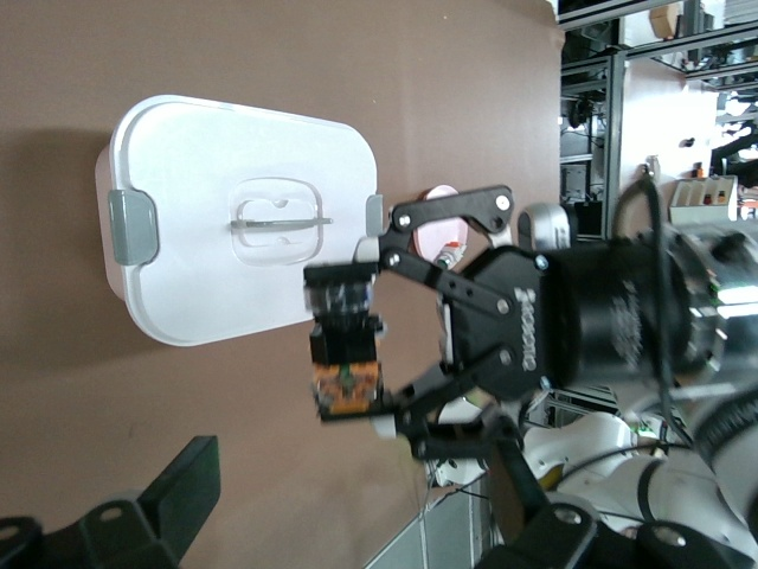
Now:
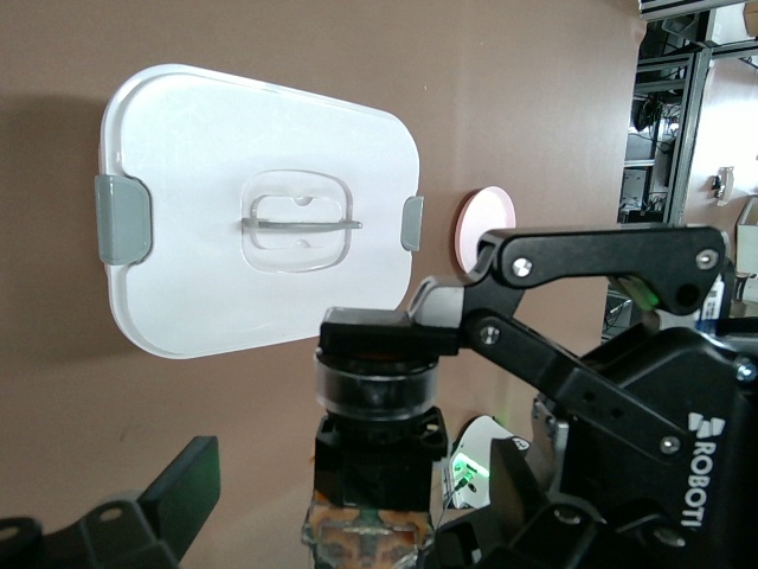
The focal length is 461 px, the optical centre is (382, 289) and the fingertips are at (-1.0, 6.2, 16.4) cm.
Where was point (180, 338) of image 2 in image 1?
[187, 326]
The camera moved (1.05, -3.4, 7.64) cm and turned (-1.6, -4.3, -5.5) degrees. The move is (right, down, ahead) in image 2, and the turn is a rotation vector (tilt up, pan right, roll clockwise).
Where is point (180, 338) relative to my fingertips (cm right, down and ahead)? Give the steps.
Match in image 1: (187, 326)
Lens distortion: small
Corrected for the turn = (187, 326) rotated by (1.6, 4.3, 5.5) degrees = (225, 296)
Disparity in x = 225 - 180 = 45 px
Pixels from centre = 225 - 382 = -157 px
Depth = (focal length * move right - pixels from centre * move ahead) / disparity = (461 * 1.05 - (-157) * 7.64) / 45 = (484.05 - (-1199.48)) / 45 = 1683.53 / 45 = 37.4 cm
Right of the camera ≈ -16.5 cm
Down from the camera ≈ 4.0 cm
Offset = (right, down, depth) - fingertips = (-16.5, 4.0, 37.4) - (-1.0, 6.2, 16.4) = (-15.5, -2.2, 21.0) cm
Is that point where the fingertips would close? no
